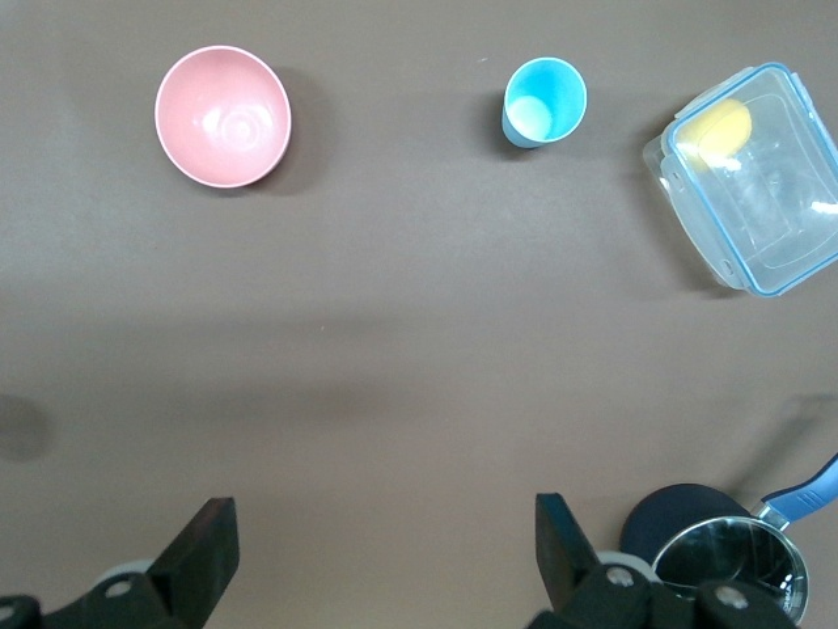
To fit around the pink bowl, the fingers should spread 13.2 cm.
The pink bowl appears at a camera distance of 52.6 cm.
